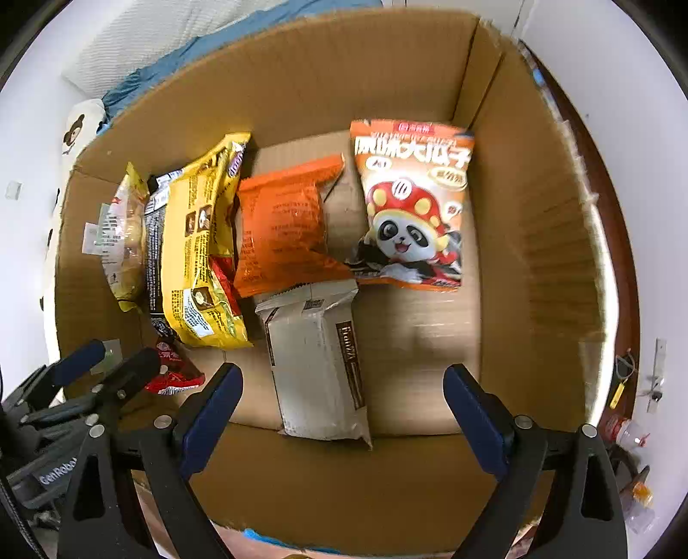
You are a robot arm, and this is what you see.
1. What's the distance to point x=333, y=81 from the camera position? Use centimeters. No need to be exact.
13 cm
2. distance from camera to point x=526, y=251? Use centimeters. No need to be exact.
11 cm
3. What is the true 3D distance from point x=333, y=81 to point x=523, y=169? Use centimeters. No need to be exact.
13 cm
